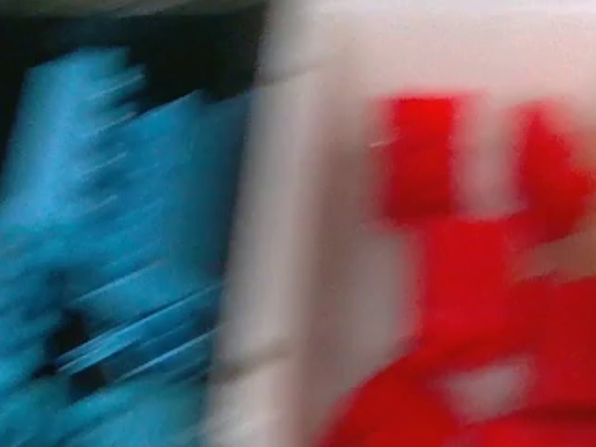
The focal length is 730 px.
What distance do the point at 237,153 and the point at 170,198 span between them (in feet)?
0.093

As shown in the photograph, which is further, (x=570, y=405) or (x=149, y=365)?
(x=149, y=365)

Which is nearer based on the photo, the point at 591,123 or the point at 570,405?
the point at 570,405

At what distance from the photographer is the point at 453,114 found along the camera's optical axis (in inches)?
10.06

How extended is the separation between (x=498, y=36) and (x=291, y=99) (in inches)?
2.65

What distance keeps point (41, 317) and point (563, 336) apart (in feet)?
0.553

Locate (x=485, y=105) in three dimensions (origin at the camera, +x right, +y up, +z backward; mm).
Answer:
(65, 41, -250)

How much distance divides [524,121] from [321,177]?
2.92 inches

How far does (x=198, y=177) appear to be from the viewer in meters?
0.239

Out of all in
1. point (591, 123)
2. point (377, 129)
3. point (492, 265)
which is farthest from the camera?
point (377, 129)

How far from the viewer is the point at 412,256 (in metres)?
0.233

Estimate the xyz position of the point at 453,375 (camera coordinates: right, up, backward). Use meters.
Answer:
(0.051, -0.050, -0.233)

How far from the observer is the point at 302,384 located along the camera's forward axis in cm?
20.7

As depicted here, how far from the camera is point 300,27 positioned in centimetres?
22.6

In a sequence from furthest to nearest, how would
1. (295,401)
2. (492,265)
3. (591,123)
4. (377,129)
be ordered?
(377,129) > (591,123) > (492,265) > (295,401)

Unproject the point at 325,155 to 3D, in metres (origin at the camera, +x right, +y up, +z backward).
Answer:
(0.009, 0.022, -0.241)

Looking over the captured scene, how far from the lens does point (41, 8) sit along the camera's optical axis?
0.810 feet

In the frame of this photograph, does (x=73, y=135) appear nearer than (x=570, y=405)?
No

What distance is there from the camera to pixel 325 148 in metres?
0.242

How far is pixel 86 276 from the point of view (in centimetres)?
24.6

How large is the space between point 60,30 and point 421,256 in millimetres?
140

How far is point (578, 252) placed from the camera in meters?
0.251

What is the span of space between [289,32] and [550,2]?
8.0 cm
